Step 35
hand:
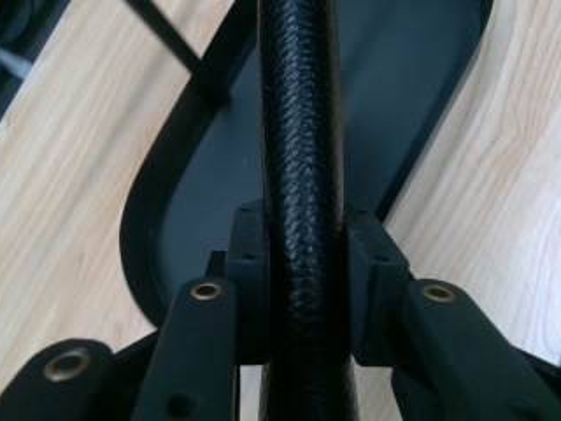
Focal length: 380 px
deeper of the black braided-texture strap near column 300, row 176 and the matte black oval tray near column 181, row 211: matte black oval tray
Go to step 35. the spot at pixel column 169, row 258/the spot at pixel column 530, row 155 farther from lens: spot at pixel column 169, row 258
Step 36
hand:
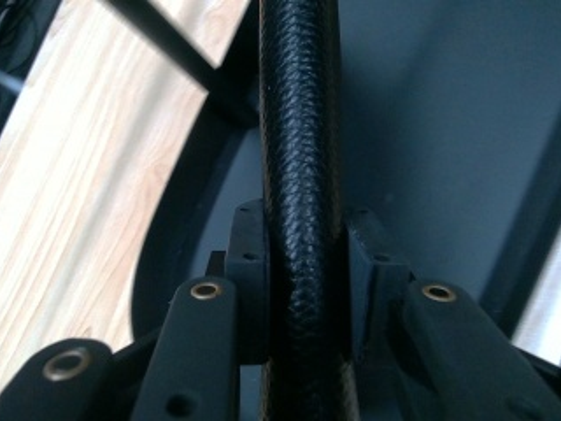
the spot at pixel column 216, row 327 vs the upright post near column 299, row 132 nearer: spot at pixel column 216, row 327
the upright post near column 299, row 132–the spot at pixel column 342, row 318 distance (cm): 4.6
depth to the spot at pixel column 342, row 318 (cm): 9.0
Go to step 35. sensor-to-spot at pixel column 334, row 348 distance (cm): 8.6
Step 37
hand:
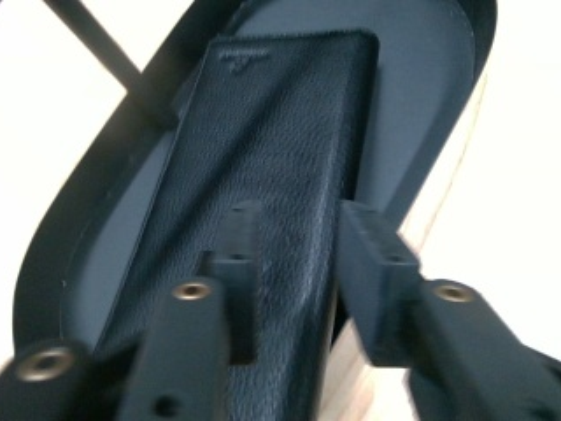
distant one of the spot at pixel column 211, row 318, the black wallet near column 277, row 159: black wallet near column 277, row 159
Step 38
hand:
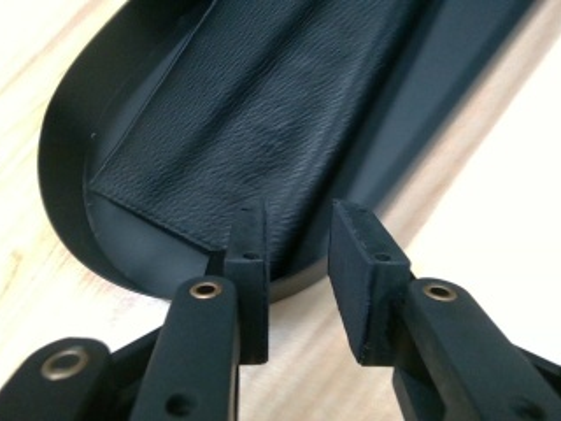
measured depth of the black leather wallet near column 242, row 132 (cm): 17.1
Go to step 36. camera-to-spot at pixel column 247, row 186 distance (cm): 20.4
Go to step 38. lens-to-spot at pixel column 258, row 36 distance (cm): 18.8
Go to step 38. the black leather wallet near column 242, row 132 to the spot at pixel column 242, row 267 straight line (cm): 10.6
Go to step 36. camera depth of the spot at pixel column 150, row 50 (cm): 25.7
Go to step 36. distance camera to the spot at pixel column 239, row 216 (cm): 10.4
